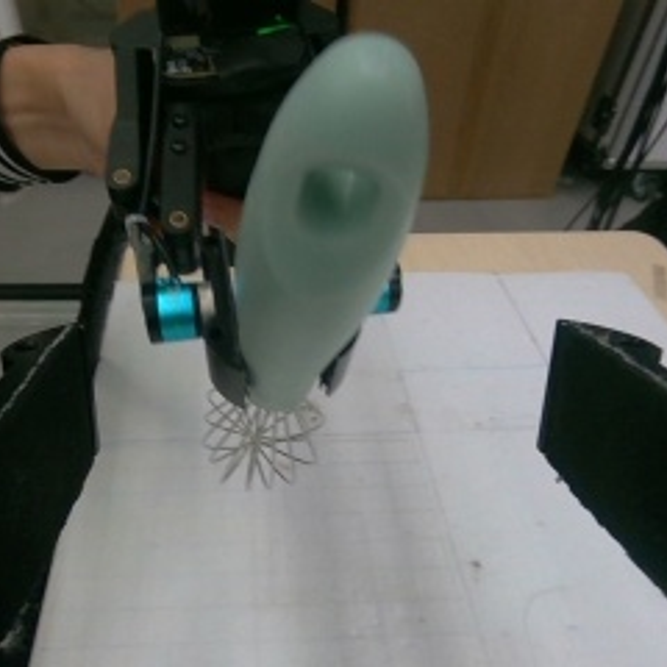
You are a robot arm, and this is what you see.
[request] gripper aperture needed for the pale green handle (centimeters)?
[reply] 2.6
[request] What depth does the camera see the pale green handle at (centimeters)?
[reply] 9.0
